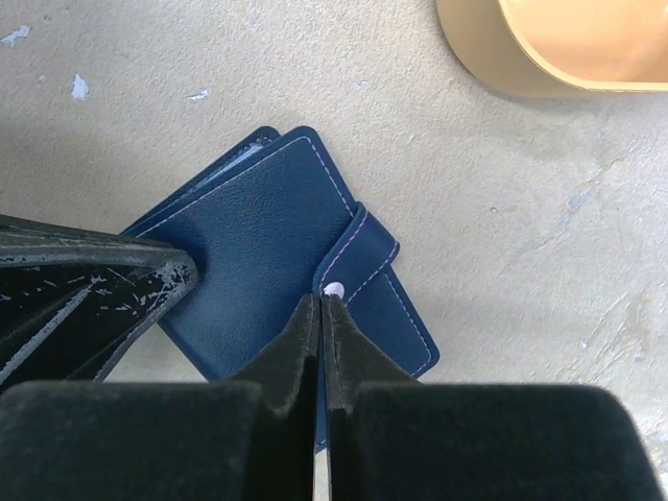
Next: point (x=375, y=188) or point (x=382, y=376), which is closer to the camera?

Point (x=382, y=376) is closer.

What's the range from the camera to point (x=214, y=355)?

Around 16.5 centimetres.

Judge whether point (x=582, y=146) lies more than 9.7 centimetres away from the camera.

yes

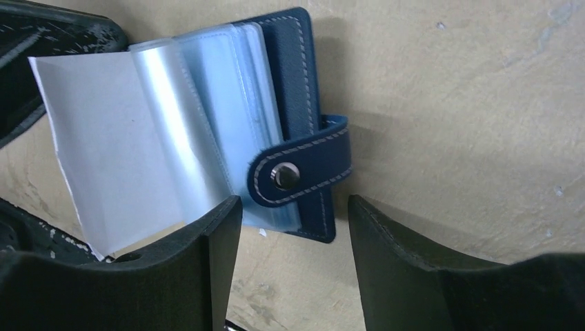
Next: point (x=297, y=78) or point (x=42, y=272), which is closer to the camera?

Point (x=42, y=272) is closer.

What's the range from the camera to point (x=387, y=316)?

Around 8.7 centimetres.

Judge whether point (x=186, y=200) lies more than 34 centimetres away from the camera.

no

